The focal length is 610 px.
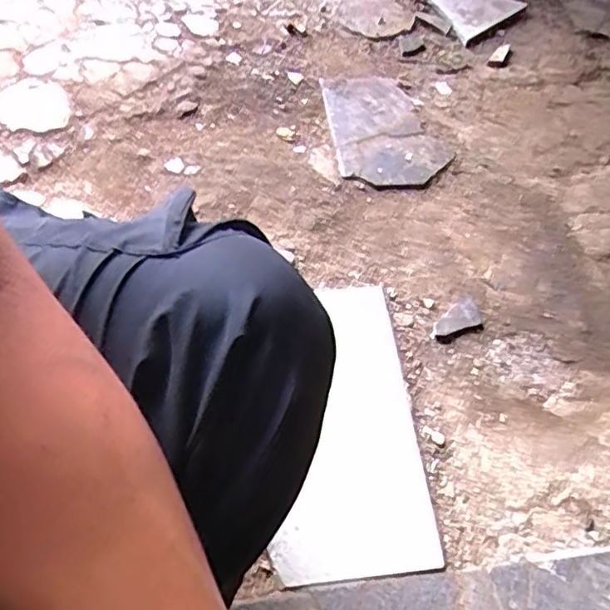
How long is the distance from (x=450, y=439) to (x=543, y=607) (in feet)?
0.470

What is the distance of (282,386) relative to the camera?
0.283m

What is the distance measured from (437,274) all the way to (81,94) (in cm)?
46.4

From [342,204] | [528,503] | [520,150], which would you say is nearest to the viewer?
[528,503]

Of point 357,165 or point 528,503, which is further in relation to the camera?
point 357,165

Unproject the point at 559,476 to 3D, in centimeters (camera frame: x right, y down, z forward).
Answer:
(21.7, 14.6, 52.0)

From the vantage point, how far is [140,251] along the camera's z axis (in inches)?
11.30

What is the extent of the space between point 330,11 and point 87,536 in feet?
2.666

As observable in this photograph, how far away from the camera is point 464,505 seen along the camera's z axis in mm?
502

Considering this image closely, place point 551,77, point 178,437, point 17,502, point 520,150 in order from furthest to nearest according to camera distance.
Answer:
point 551,77 > point 520,150 > point 178,437 > point 17,502

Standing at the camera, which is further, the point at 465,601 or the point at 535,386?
the point at 535,386

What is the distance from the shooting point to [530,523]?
0.496 metres

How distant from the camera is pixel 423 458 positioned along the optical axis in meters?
0.517

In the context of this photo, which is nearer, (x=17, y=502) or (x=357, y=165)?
(x=17, y=502)

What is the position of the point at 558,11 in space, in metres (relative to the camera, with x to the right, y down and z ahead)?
(0.376, -0.435, 0.906)

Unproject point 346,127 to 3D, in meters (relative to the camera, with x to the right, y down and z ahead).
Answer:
(0.052, -0.219, 0.756)

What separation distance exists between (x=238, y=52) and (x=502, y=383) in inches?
20.97

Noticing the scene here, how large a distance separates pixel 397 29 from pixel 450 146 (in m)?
0.220

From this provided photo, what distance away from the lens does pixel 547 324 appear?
60.3cm

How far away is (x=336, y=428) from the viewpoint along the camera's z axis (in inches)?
20.51

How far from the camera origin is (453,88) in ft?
2.627

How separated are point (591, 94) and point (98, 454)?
2.605ft

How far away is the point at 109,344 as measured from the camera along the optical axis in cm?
26.6
